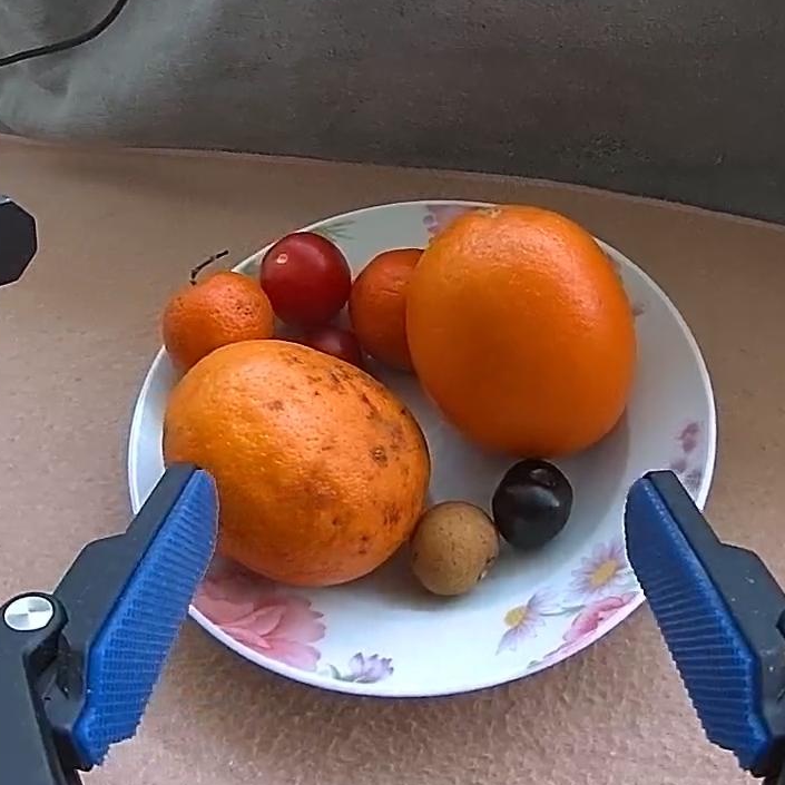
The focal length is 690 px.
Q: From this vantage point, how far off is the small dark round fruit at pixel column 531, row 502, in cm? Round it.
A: That's 18 cm.
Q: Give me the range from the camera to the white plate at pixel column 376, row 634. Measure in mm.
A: Estimated at 161 mm.
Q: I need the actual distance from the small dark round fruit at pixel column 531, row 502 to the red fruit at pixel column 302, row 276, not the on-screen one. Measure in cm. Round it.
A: About 10 cm, straight-line.
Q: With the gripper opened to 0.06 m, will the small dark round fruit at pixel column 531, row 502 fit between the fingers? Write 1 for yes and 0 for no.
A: 1
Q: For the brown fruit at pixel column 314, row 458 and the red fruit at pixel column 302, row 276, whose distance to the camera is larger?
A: The red fruit.
